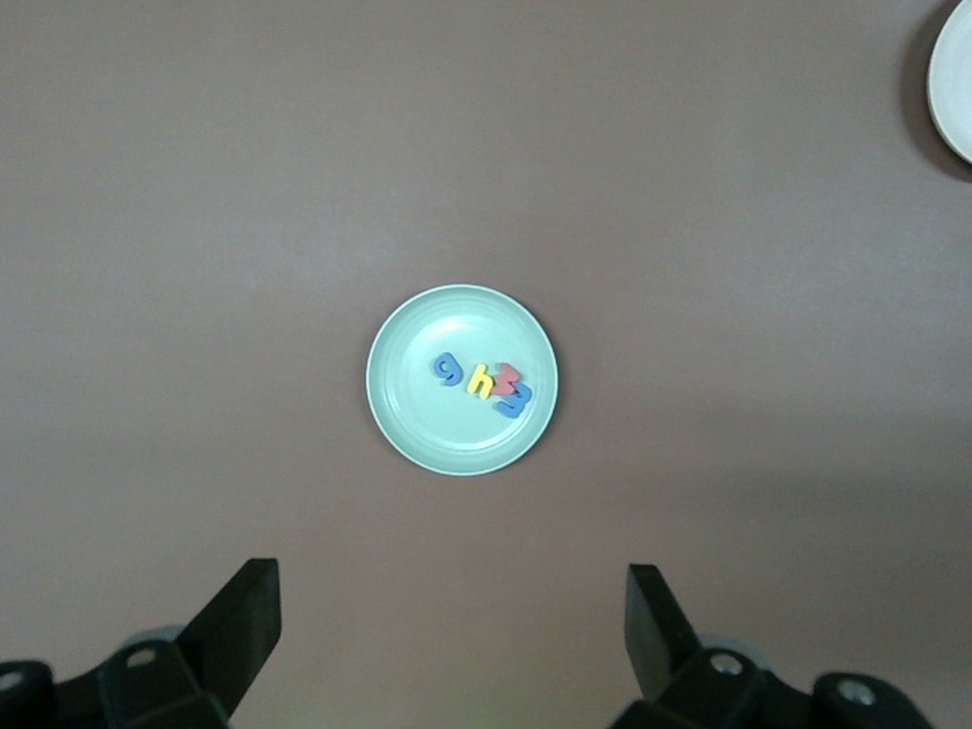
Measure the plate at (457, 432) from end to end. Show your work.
Actual size ≈ 20.0 cm
Edge pixels: (461, 284), (461, 474)
Size in pixels = 474 - 284 = 190 px
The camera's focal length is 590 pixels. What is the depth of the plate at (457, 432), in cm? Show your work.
Depth = focal length · actual size / size in pixels = 590 · 20.0 / 190 = 62.1 cm
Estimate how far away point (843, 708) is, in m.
0.092
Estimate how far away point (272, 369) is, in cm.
64.8
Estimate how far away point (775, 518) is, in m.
0.636
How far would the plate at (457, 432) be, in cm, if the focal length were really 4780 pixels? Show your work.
Depth = focal length · actual size / size in pixels = 4780 · 20.0 / 190 = 503.2 cm
